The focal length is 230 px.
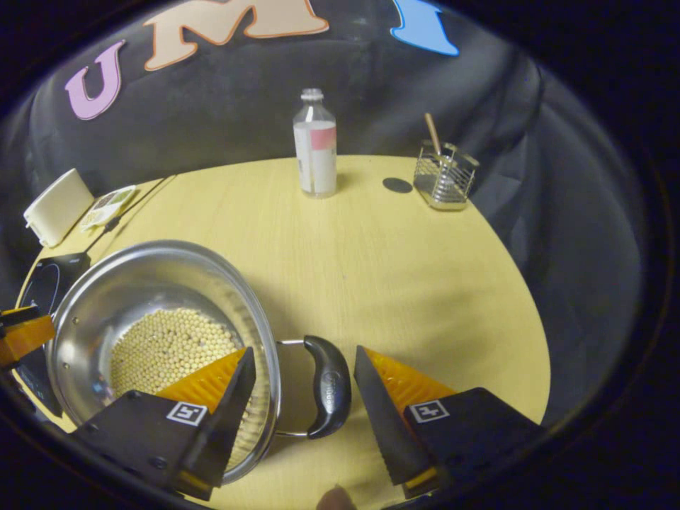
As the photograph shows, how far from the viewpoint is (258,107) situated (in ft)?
1.104

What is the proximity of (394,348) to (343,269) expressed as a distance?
11.2 cm

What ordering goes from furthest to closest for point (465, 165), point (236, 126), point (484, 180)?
point (484, 180), point (236, 126), point (465, 165)

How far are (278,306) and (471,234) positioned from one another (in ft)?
0.964

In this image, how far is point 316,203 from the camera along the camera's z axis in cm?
33.8

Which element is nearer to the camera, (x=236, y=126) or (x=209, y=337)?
(x=209, y=337)

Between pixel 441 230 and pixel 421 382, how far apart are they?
260 millimetres

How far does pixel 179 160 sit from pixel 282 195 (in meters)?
0.323

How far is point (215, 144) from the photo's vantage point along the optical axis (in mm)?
390

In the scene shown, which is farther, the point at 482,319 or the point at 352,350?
the point at 482,319

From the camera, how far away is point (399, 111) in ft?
1.205

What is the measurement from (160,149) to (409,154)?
0.588 meters

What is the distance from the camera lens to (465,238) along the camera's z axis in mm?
298

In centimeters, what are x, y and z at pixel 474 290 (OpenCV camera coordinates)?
(16.7, 4.6, 23.9)

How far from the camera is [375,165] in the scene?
0.433 m

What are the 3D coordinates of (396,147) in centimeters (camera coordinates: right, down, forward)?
(13.5, -27.1, 44.9)

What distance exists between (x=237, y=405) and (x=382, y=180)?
1.347 ft

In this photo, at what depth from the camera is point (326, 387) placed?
0.117 metres

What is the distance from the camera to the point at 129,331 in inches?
6.46

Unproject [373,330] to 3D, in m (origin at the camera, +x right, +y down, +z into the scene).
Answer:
(0.034, 0.081, 0.206)

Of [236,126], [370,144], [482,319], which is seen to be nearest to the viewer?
[482,319]

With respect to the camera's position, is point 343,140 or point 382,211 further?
point 343,140

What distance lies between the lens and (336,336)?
0.200 metres
